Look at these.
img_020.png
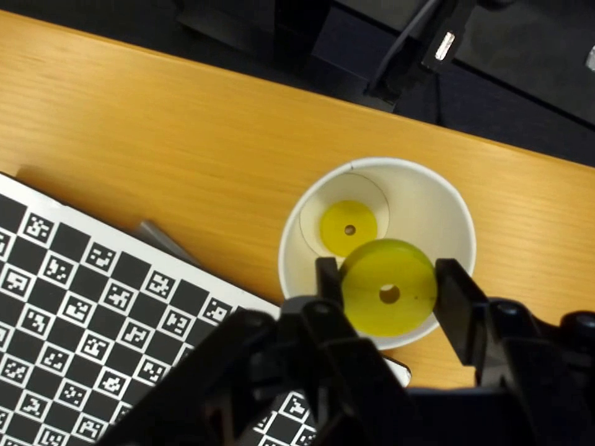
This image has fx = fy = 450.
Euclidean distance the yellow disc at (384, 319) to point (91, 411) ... 24.6 centimeters.
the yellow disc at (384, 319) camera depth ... 16.6 centimeters.
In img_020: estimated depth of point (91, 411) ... 31.3 centimeters.
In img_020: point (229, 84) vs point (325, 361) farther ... Point (229, 84).
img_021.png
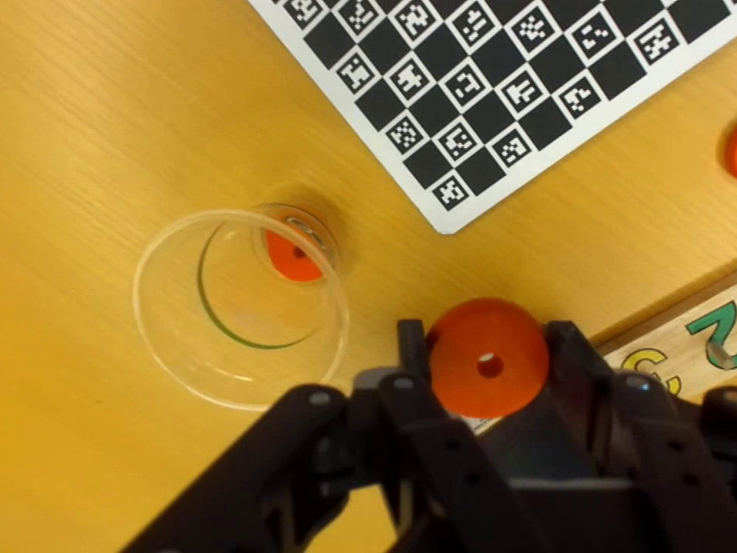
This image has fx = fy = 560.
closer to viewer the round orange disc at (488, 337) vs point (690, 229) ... The round orange disc at (488, 337).
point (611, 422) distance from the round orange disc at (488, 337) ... 5.5 centimeters.
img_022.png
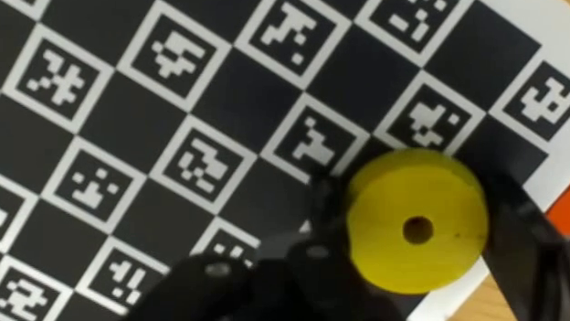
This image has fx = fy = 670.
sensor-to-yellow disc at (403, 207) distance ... 16.1 centimeters.
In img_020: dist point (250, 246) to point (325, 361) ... 21.5 centimeters.
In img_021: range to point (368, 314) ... 35.5 centimeters.
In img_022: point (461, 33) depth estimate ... 15.3 centimeters.
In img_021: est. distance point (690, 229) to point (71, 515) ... 50.2 centimeters.
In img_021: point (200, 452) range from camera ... 42.0 centimeters.
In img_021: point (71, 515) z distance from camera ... 46.7 centimeters.
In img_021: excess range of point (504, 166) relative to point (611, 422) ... 18.0 centimeters.
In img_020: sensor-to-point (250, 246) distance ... 30.8 centimeters.
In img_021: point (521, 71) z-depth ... 27.5 centimeters.
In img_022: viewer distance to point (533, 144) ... 16.4 centimeters.
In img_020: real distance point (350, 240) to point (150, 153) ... 14.1 centimeters.
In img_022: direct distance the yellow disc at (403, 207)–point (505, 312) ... 6.5 centimeters.
